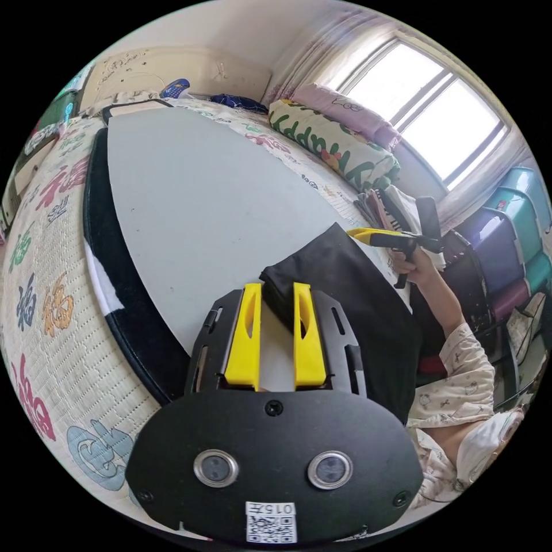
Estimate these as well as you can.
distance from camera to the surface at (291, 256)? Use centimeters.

42 cm

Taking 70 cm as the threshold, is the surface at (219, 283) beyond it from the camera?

no

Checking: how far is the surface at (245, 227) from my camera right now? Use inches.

16 in

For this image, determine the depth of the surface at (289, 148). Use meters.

1.10 m

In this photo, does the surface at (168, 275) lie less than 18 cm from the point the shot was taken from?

no

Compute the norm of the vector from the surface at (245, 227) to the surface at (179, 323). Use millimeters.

282 mm

